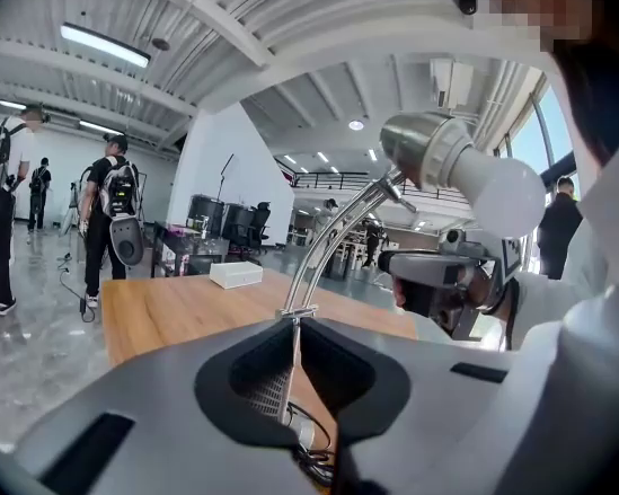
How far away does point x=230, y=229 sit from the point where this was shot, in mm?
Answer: 3350 mm
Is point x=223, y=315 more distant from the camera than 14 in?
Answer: Yes
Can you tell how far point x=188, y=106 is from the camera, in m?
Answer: 2.033 m
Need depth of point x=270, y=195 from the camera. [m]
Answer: 4.975 m
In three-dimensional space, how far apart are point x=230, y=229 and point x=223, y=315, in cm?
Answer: 319.9 cm
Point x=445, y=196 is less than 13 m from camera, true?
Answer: Yes
